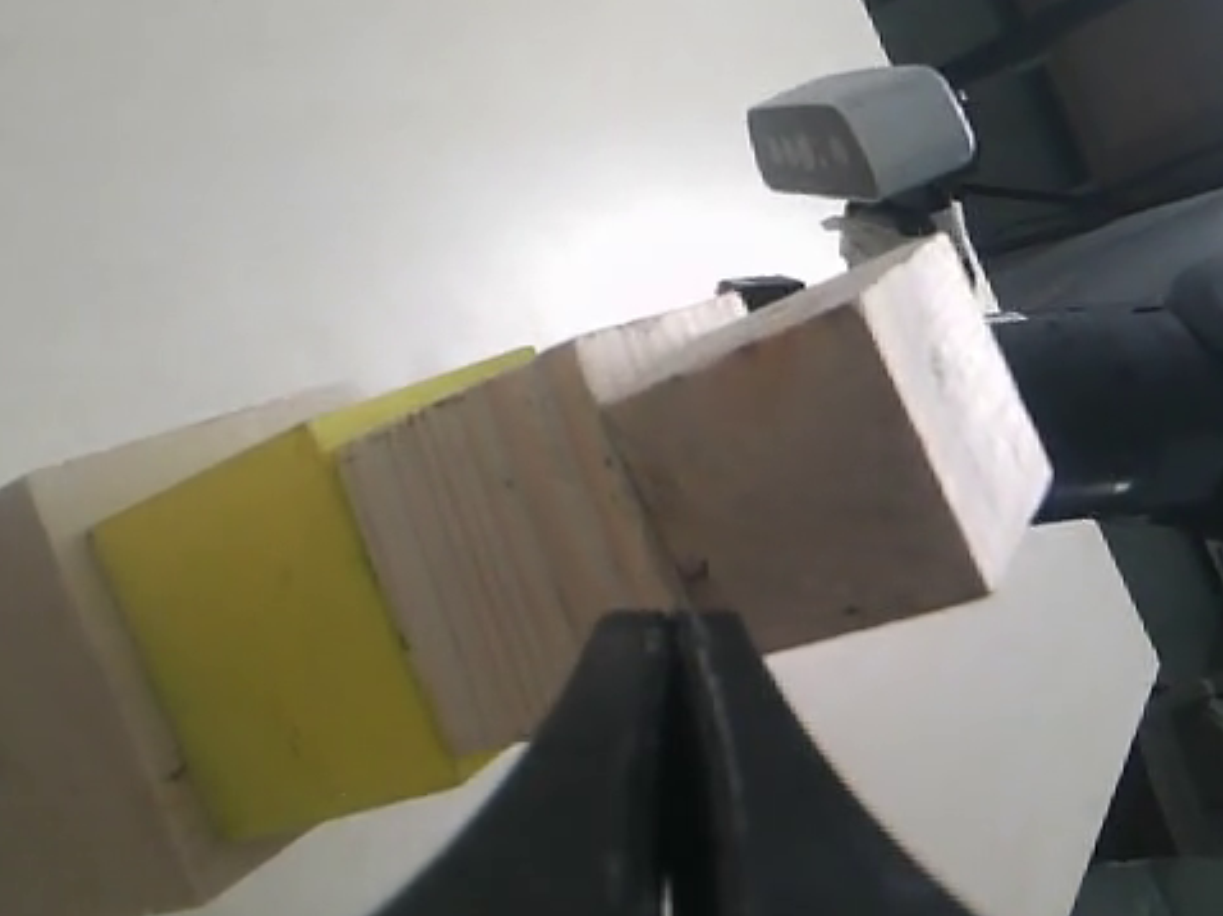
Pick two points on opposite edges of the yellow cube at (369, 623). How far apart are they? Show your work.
Physical size: about 6.4 cm
Opposite edges: (303, 425), (425, 791)
Apparent size = sqrt((425 - 303)^2 + (791 - 425)^2) = 386 px
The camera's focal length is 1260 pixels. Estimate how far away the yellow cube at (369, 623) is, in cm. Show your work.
Distance = focal length * physical size / apparent size = 1260 * 6.4 / 386 = 20.9 cm
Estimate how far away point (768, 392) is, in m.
0.164
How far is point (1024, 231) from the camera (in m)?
2.700
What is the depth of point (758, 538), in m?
0.172
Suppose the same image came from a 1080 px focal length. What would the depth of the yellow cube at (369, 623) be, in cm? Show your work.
Distance = focal length * physical size / apparent size = 1080 * 6.4 / 386 = 17.9 cm
